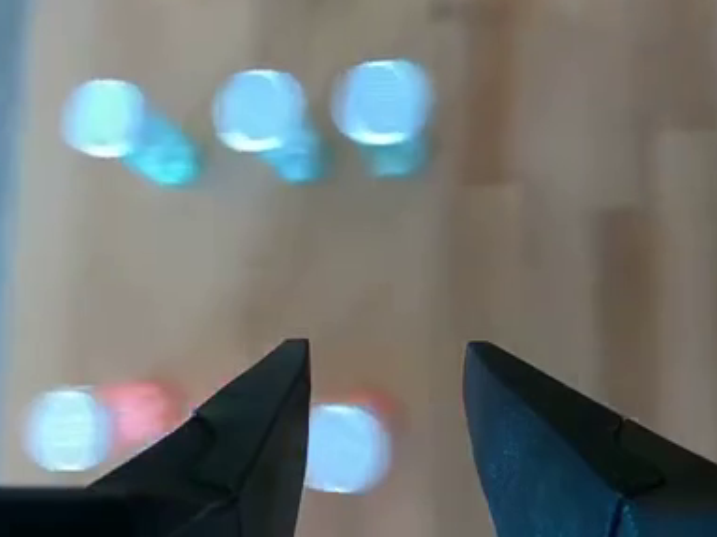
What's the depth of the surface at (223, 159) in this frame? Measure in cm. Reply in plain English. Looks like 42.0 cm.
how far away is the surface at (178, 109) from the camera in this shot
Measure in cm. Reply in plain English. The surface at (178, 109) sits about 42.9 cm away.
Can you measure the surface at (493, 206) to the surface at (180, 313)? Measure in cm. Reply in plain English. ~22.0 cm
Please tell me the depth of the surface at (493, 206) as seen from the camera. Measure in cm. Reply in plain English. It's 39.0 cm away.
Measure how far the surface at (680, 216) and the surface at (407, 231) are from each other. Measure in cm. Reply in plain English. About 16.6 cm.
